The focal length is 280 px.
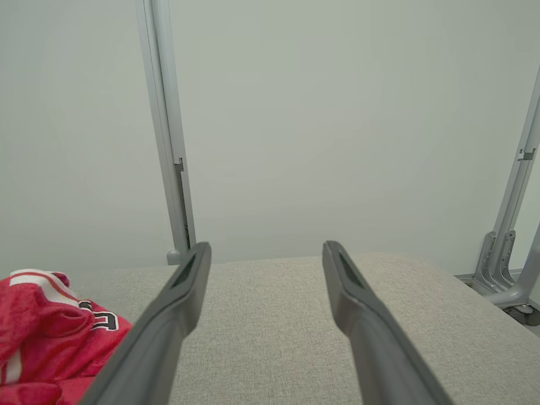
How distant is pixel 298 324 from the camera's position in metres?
0.316

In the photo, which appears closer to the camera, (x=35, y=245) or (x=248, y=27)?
(x=248, y=27)

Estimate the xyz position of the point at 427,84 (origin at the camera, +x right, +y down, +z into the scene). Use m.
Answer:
(0.412, -0.307, 0.756)

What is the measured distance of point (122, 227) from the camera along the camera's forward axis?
0.773m

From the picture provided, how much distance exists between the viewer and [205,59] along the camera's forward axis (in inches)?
26.72

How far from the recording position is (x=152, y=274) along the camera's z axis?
1.466 ft

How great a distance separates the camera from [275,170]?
774 millimetres

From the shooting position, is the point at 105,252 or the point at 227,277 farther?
the point at 105,252

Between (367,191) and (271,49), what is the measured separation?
0.454 meters

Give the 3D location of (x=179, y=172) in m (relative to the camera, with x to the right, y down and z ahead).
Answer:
(-0.247, -0.079, 0.760)

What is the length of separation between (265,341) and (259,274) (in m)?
0.157

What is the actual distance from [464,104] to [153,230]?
0.936 metres

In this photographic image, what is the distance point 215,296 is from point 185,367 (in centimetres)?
12.3

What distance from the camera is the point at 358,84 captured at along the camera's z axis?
2.414 feet

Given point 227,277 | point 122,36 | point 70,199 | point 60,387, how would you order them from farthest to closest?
1. point 70,199
2. point 122,36
3. point 227,277
4. point 60,387

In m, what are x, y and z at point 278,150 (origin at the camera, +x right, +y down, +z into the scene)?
(0.021, -0.137, 0.759)

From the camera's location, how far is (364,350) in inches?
2.61

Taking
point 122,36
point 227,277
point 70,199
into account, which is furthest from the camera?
point 70,199

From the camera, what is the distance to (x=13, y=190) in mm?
708

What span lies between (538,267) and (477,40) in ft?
2.096

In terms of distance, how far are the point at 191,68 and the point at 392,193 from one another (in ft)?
2.108

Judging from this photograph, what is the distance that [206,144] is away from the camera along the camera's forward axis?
0.733 metres

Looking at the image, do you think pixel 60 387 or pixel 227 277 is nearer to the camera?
pixel 60 387
